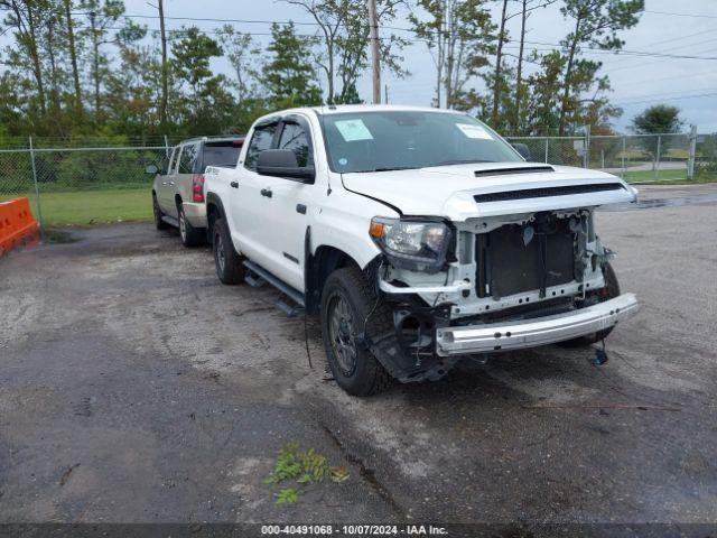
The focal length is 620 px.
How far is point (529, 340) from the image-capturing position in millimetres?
3535

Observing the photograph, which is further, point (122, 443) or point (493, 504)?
point (122, 443)

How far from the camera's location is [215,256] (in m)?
7.88

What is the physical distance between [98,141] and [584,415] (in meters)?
30.6

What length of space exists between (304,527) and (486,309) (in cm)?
159

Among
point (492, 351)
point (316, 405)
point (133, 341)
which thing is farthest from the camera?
point (133, 341)

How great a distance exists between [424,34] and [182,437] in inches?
1556

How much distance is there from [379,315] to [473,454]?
982 millimetres

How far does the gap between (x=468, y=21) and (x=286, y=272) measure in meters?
38.3

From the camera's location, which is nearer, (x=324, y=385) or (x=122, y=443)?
(x=122, y=443)

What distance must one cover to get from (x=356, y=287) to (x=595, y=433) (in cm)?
167

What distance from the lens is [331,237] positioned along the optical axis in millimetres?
4266

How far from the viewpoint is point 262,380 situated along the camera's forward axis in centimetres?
466

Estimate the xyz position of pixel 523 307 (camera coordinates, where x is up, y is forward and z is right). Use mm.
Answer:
(-240, 3873, 1028)

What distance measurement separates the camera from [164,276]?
859 centimetres

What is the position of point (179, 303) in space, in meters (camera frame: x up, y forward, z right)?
(-0.39, 7.07, -2.03)

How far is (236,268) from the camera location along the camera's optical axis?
7426mm

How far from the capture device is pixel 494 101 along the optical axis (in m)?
39.2

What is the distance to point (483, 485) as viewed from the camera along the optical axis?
10.4 feet

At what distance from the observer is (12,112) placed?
37.3m

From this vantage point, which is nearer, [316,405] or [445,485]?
[445,485]

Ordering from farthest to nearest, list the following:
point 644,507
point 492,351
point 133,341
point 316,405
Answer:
point 133,341 > point 316,405 > point 492,351 > point 644,507

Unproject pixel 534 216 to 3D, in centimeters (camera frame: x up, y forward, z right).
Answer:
(31, 372, 105)
